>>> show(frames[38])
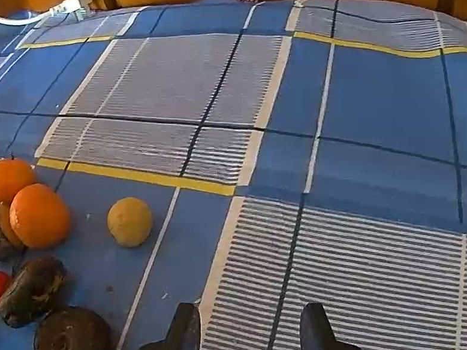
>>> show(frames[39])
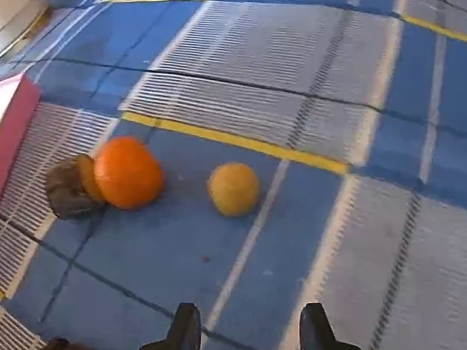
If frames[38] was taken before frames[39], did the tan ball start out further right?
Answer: no
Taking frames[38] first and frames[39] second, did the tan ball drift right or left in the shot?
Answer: right
